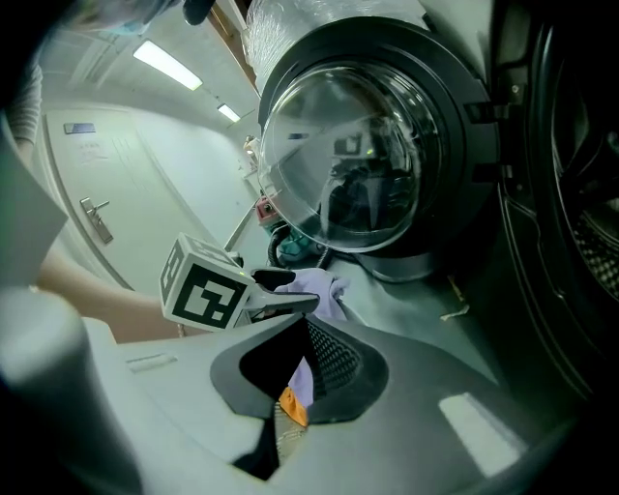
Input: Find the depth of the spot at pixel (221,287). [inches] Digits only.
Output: 4.4
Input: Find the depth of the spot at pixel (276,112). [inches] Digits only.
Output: 7.2
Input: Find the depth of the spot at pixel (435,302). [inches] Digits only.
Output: 14.7
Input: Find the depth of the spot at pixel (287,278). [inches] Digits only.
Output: 10.0
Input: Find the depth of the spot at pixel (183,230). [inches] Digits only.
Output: 45.4
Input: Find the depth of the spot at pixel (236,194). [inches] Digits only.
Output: 99.7
